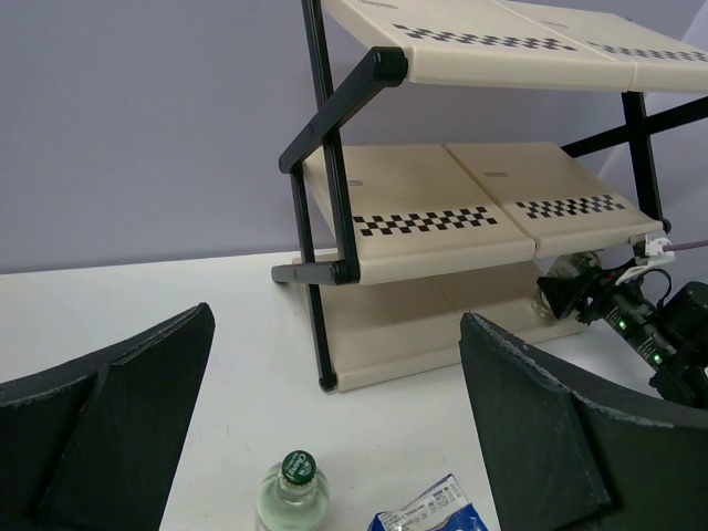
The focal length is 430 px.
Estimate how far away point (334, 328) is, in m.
0.64
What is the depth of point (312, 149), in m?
0.48
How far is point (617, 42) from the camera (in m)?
0.48
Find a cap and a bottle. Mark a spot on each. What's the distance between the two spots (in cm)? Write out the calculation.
Cap: at (299, 469), depth ≈ 33.7 cm
Bottle: at (293, 492), depth ≈ 33.5 cm
Offset across the image ≈ 1.8 cm
Depth offset = 33.7 - 33.5 = 0.2 cm
Distance = √(offset across the image² + depth offset²) = √(1.8² + 0.2²) = 1.8 cm
